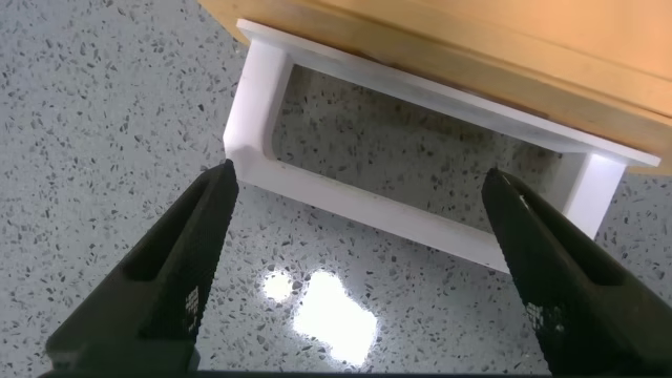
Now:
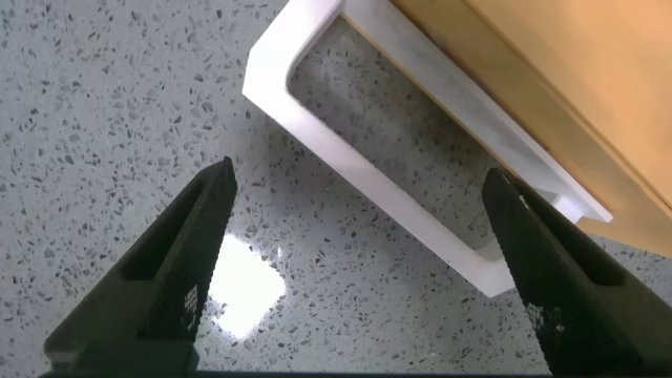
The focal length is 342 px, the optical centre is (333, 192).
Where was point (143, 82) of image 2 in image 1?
[162, 190]
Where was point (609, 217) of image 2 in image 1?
[656, 161]
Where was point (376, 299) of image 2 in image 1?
[441, 315]
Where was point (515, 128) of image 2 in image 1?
[501, 109]
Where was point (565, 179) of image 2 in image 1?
[581, 139]
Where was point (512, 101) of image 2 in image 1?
[483, 86]
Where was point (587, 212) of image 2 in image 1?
[629, 162]
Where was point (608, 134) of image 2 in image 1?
[597, 84]
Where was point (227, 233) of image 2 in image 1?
[276, 296]
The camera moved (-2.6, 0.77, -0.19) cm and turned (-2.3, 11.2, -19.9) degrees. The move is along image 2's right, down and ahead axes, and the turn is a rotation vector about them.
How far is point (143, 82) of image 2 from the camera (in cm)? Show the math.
Match in image 1: (162, 190)
Lens distortion: small
With the camera's turn undone = (162, 190) rotated by (2.3, -11.2, 19.9) degrees = (84, 97)
Disparity in x = 84 − 143 = -59 px
Pixels from centre = 84 − 333 = -249 px
Depth = (focal length × move right − pixels from centre × move ahead) ÷ disparity = (342 × (-2.6) − (-249) × (-0.19)) ÷ (-59) = (-889.2 − 47.31) ÷ (-59) = -936.51 ÷ (-59) = 15.9 cm
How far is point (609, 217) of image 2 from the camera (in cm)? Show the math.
Match in image 1: (656, 161)
Lens distortion: small
With the camera's turn undone = (656, 161) rotated by (2.3, -11.2, 19.9) degrees = (544, 238)
Disparity in x = 544 − 609 = -65 px
Pixels from centre = 544 − 333 = 211 px
Depth = (focal length × move right − pixels from centre × move ahead) ÷ disparity = (342 × (-2.6) − 211 × (-0.19)) ÷ (-65) = (-889.2 − (-40.09)) ÷ (-65) = -849.11 ÷ (-65) = 13.1 cm
